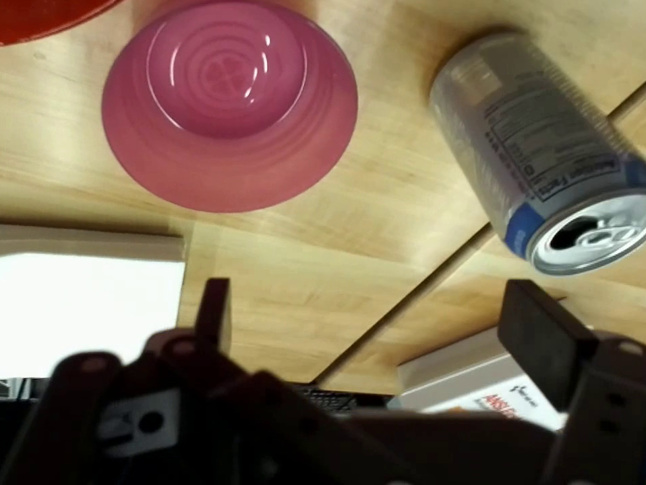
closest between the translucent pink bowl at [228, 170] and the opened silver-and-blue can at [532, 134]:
The opened silver-and-blue can
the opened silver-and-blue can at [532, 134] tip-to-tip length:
13 cm
